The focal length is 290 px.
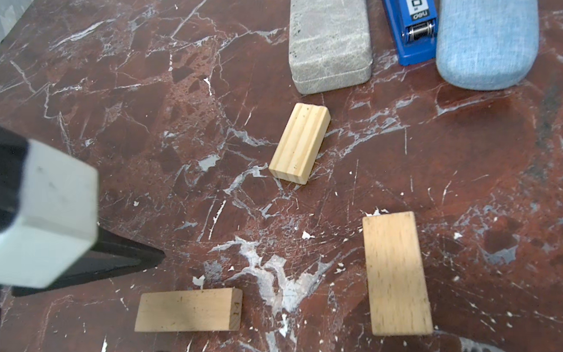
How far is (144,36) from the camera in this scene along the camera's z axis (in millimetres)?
420

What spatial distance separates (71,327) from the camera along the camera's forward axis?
0.816ft

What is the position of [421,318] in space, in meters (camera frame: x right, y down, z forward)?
(0.070, 0.066, 0.132)

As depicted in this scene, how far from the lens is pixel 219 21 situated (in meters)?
0.371

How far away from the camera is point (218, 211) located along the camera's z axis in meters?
0.245

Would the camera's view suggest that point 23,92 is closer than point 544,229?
No

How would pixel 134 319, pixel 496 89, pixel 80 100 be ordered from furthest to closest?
pixel 80 100 > pixel 134 319 > pixel 496 89

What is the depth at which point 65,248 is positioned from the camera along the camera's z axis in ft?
0.296

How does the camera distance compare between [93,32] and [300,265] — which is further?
[93,32]

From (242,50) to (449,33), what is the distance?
207 millimetres

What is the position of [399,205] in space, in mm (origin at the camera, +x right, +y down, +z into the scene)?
(82, 19, 190)

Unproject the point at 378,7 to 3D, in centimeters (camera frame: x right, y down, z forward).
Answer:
(9.4, -15.0, 28.1)

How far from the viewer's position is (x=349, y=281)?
181 mm

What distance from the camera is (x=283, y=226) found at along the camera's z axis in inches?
8.54

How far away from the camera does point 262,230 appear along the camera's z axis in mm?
222

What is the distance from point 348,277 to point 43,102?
1.544 feet

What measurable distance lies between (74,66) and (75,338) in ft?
1.183

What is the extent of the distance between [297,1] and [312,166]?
0.146m

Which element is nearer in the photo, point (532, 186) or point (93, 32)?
point (532, 186)

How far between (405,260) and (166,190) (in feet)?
0.714

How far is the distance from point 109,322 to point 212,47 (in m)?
0.277

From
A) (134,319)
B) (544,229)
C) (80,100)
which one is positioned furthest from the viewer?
(80,100)

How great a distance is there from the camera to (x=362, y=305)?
0.171 meters
